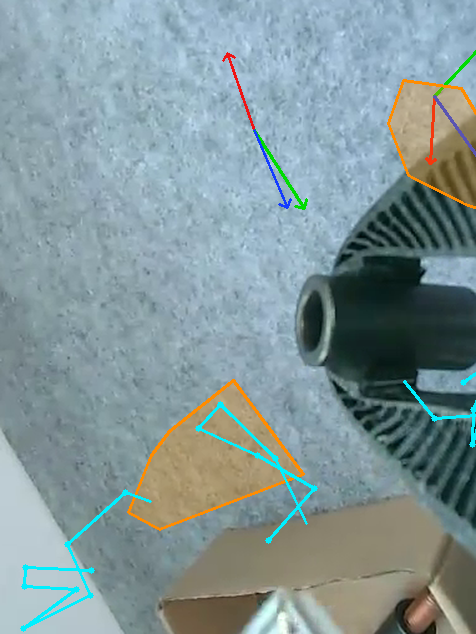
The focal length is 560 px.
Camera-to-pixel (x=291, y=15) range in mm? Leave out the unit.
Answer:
191
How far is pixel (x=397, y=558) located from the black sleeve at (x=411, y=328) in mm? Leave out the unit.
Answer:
114
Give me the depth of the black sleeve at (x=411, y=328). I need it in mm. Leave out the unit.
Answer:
114
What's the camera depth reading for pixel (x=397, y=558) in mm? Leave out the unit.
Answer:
194
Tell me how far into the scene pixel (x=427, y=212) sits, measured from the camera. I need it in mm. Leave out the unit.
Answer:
94
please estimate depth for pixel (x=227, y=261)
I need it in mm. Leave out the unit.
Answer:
244
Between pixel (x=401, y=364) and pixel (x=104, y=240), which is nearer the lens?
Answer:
pixel (x=401, y=364)
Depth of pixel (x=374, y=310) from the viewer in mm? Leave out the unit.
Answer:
111
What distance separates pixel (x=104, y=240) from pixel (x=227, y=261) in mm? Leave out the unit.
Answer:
75
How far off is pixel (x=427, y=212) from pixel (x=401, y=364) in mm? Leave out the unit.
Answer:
35
